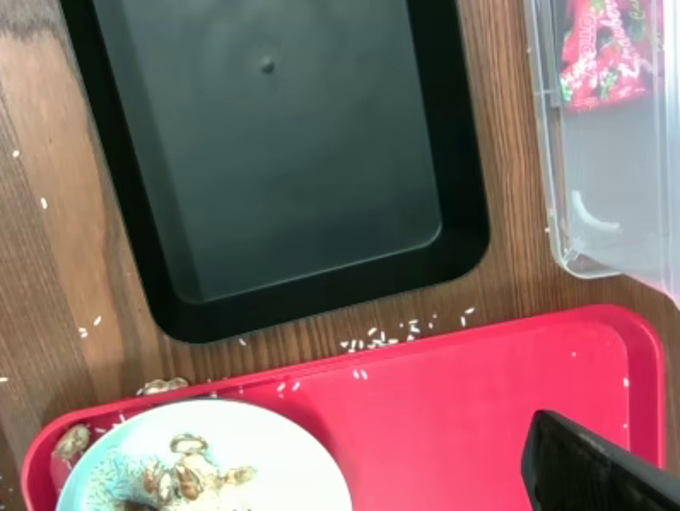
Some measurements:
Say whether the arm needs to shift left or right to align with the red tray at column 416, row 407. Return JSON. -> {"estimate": "right"}
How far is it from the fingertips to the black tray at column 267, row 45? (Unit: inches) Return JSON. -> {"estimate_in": 10.1}
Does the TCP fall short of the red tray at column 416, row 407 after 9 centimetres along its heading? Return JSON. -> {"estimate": true}
